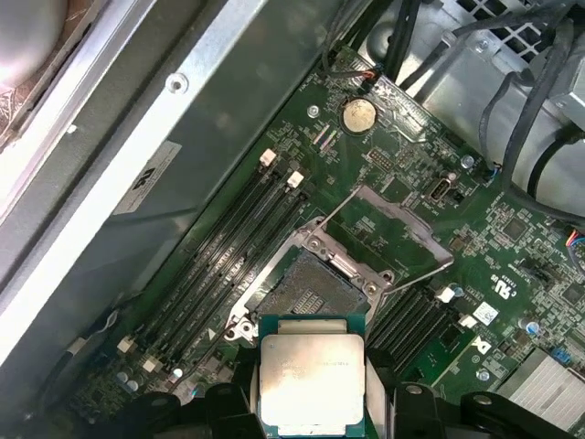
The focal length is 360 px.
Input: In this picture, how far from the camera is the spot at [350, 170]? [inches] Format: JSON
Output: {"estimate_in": 9.1}
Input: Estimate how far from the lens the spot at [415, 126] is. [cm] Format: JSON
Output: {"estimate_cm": 22.6}
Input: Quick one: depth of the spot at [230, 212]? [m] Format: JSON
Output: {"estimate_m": 0.232}
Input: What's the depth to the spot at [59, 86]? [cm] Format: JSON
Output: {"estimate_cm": 25.2}
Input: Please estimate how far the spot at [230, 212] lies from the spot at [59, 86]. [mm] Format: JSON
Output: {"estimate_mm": 154}
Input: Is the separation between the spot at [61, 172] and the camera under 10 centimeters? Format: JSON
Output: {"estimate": true}
